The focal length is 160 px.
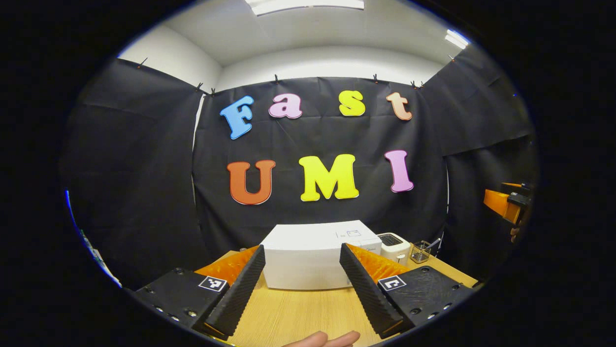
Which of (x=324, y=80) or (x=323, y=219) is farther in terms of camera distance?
(x=324, y=80)

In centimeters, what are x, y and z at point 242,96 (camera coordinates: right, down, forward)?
(-46.8, -63.2, 93.3)

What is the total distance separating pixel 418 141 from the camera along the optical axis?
33.70 inches

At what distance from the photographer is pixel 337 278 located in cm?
39.2

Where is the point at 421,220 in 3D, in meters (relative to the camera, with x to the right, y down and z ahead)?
(0.732, 0.332, 0.774)

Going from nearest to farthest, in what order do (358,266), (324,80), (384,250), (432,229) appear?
1. (358,266)
2. (384,250)
3. (432,229)
4. (324,80)

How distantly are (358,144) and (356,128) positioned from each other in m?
0.116

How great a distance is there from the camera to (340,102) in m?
0.941

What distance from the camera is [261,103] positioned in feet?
3.076

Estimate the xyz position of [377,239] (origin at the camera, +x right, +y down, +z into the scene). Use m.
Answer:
(0.215, 0.228, 0.412)

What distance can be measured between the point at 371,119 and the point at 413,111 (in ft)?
1.296

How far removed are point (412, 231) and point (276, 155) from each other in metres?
1.015

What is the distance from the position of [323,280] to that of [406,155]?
35.74 inches

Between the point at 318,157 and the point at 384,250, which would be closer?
the point at 384,250

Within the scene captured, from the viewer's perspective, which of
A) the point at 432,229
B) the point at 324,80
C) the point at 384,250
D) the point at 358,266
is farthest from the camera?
the point at 324,80

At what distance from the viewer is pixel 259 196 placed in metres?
0.844

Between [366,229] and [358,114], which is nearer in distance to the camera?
[366,229]

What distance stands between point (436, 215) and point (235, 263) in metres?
1.135

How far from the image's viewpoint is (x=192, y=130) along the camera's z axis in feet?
2.615

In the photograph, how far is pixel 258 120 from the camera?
0.920m

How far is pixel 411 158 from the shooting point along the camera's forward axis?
0.850 meters

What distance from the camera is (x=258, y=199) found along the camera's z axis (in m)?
0.840

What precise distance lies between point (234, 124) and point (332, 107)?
2.125 ft
